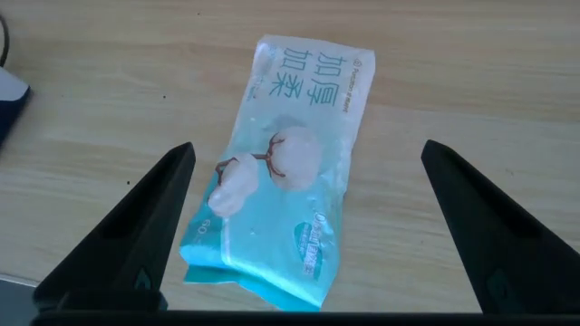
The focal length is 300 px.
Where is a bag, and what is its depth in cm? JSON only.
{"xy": [260, 241], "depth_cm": 19.2}
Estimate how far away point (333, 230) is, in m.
0.198
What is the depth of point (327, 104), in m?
0.233
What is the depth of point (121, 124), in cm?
32.4
